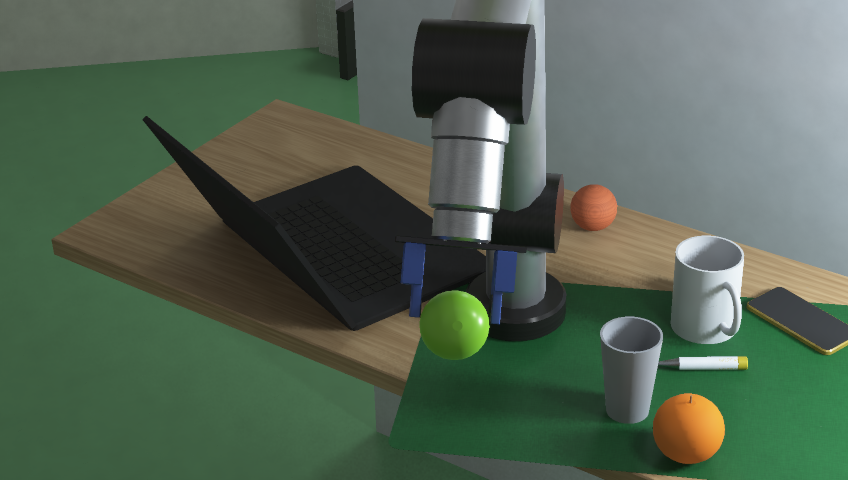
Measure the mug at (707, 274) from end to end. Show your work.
True span ≈ 13.9 cm
Opposite edges: (705, 343), (709, 236)
Span in pixels = √((709 - 705)² + (343 - 236)²) = 107 px
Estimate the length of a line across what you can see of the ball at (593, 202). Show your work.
True span ≈ 6.5 cm
Opposite edges: (593, 184), (593, 230)
Span in pixels = 230 - 184 = 46 px
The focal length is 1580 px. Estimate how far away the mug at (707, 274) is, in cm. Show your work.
Distance from the camera = focal length · true span / span in pixels = 1580 · 13.9 / 107 = 205.3 cm
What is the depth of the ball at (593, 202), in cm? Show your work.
Distance from the camera = focal length · true span / span in pixels = 1580 · 6.5 / 46 = 223.3 cm
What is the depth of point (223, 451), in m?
3.242
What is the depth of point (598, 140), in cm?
259.6
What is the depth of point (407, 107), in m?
2.808
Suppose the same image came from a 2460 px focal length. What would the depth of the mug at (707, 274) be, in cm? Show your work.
Distance from the camera = focal length · true span / span in pixels = 2460 · 13.9 / 107 = 319.6 cm
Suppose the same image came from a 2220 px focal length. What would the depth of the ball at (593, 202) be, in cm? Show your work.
Distance from the camera = focal length · true span / span in pixels = 2220 · 6.5 / 46 = 313.7 cm
